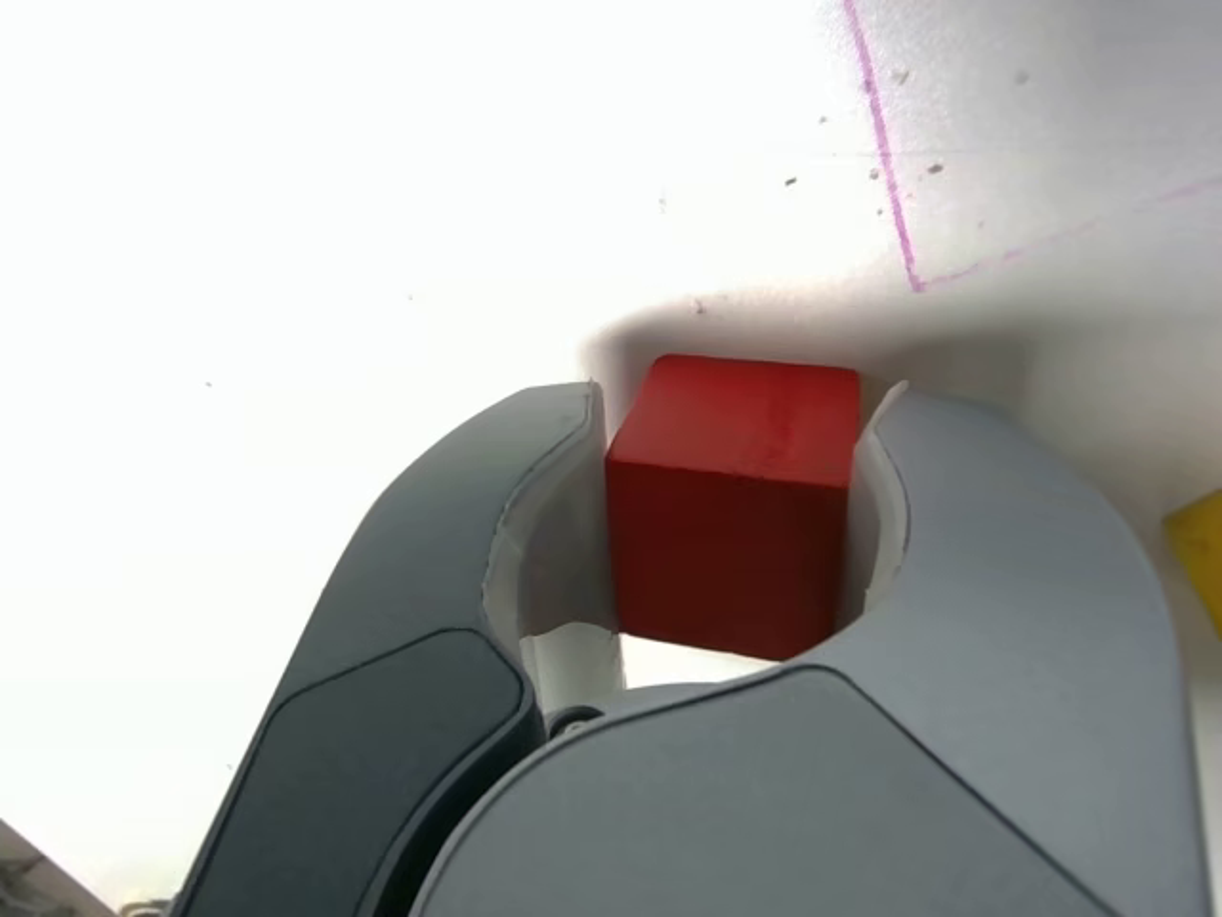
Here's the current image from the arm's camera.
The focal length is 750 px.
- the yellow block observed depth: 5.3 in
